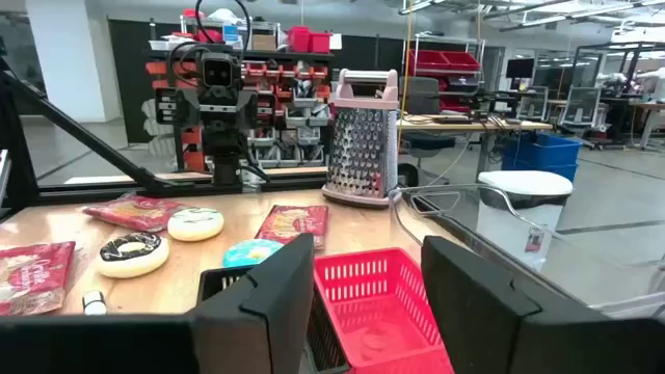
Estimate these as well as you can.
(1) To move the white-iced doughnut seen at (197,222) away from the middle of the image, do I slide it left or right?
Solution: Left.
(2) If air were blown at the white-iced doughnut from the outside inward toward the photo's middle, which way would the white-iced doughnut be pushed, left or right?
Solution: Right.
